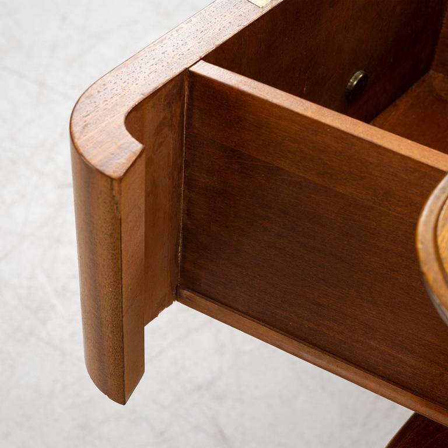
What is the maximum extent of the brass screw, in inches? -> 0.7in.
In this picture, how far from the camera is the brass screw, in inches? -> 31.4in.
